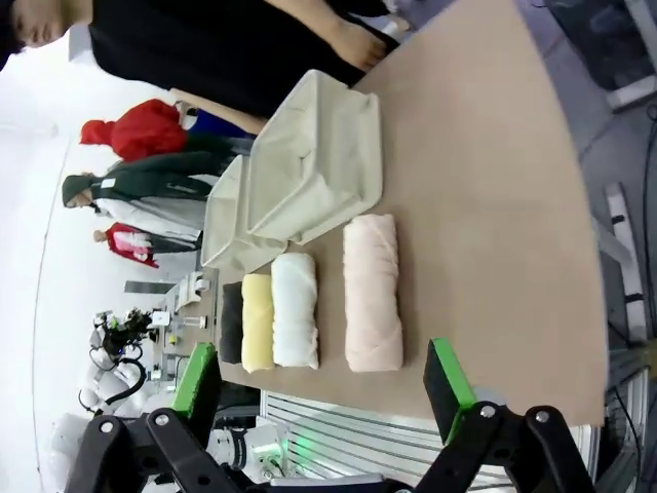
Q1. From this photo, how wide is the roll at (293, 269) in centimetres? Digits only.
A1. 7.4

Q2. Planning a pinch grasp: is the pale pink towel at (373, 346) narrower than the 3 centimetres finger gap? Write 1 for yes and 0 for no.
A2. 0

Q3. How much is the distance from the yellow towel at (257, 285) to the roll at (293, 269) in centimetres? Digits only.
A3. 18.1

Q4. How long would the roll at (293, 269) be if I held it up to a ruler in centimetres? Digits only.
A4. 20.4

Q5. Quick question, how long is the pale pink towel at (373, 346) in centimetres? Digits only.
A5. 21.0

